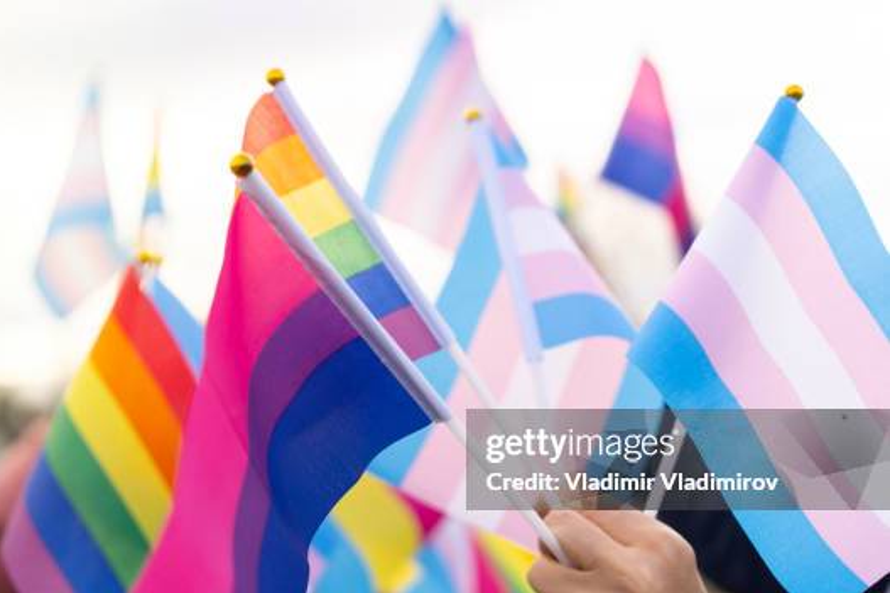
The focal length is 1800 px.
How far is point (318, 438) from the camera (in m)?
0.725
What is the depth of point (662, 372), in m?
0.710
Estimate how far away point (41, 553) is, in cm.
86.8
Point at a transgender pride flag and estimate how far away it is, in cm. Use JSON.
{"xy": [436, 141], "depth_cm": 100.4}
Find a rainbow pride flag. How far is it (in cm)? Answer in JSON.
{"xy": [102, 485], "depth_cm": 88.0}
